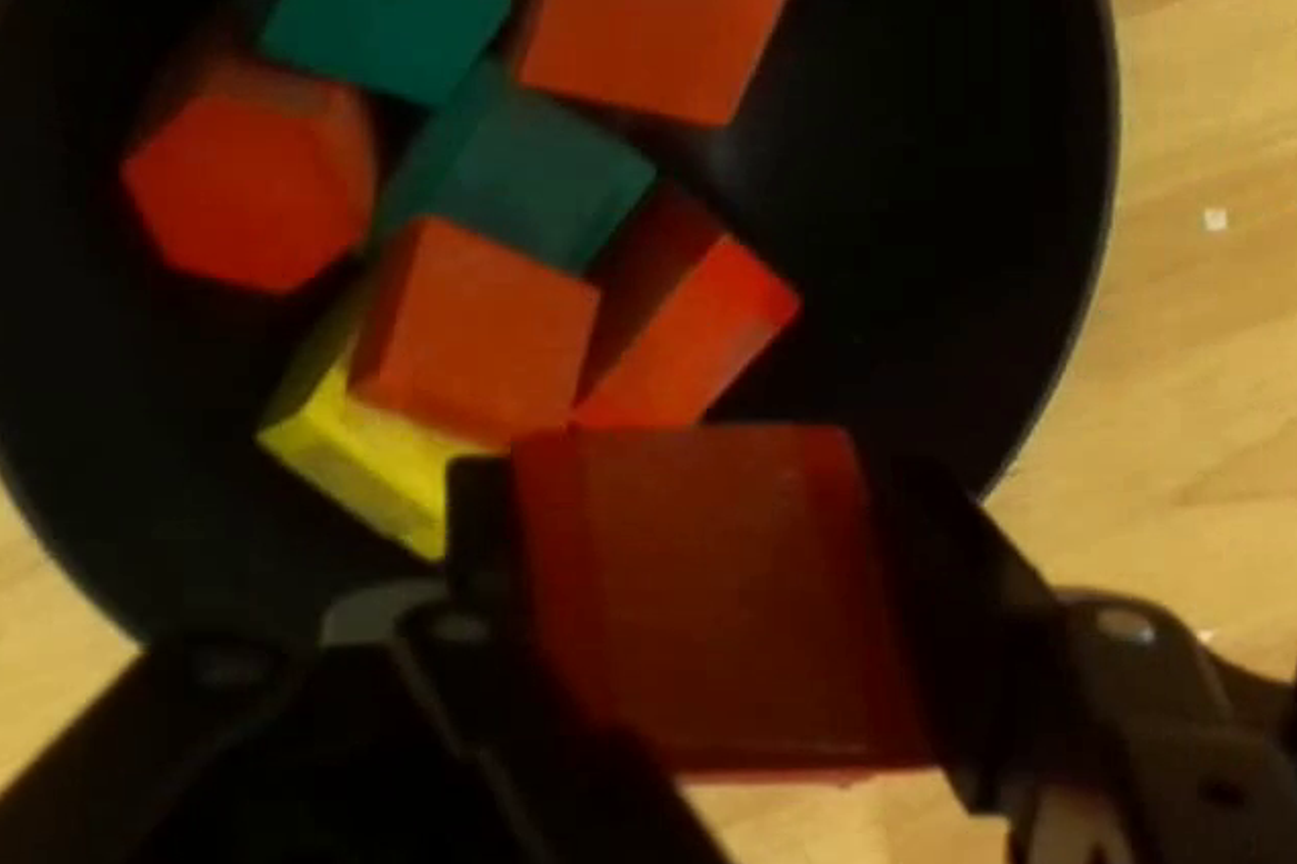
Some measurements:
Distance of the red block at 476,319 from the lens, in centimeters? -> 23.1 cm
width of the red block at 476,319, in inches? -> 1.4 in
